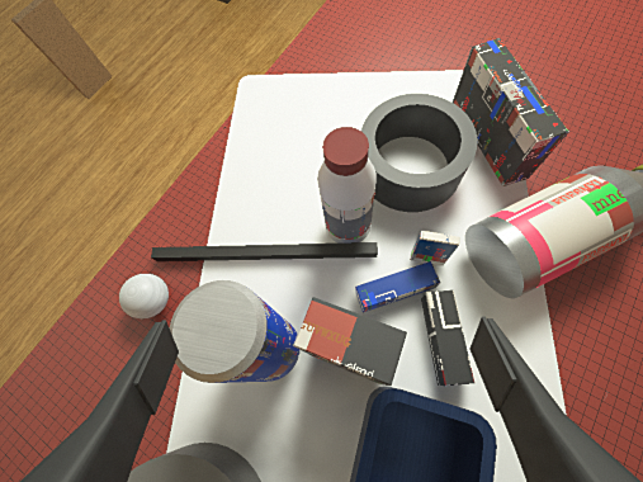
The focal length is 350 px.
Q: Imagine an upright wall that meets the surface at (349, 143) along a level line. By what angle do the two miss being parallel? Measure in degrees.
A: 90
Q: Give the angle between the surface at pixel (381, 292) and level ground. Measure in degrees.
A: 0
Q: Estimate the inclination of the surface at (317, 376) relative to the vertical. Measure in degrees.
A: 90
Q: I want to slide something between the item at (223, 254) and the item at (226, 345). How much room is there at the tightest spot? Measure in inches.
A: 2
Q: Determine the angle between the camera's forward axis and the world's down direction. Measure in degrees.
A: 22
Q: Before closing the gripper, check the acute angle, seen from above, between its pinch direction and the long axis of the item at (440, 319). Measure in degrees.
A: 86
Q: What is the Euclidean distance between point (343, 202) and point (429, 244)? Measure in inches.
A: 3
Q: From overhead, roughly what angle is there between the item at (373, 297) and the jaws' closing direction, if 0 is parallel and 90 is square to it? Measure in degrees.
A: 17
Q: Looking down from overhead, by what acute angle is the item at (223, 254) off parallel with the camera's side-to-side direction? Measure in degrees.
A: 0
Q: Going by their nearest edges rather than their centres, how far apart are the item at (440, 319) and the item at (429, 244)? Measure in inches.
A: 1
